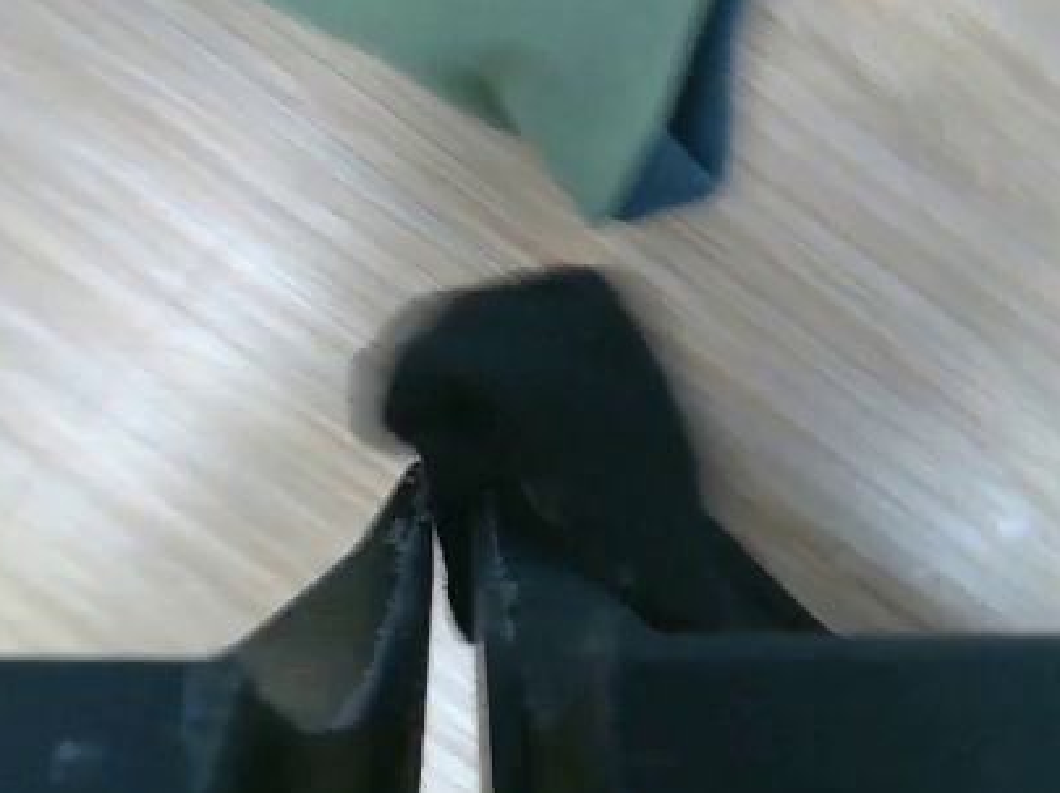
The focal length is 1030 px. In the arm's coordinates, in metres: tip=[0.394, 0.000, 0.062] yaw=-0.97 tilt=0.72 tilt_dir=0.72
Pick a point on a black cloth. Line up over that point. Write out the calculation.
Black cloth: pixel (527, 383)
Going straight down, the gripper lands at: (490, 421)
Error right in the picture ≈ 0.008 m
Error up in the picture ≈ 0.012 m
Picture right, in the arm's axes = (cos(yaw), sin(yaw)) = (cos(-0.97), sin(-0.97)) = (0.565, -0.825)
Picture up, in the arm's axes = (-sin(yaw), cos(yaw)) = (0.825, 0.565)
Move = error right * picture right + error up * picture up = 0.008 * (0.565, -0.825) + 0.012 * (0.825, 0.565) = (0.014, 0.000) m
Goal = tip + move = (0.394, 0.000) + (0.014, 0.000) = (0.408, 0.000) m
Distance to move = sqrt(0.014^2 + 0.000^2) = 0.014 m
Lined up before the move (within 0.02 m)? 0.014 < 0.02, so yes
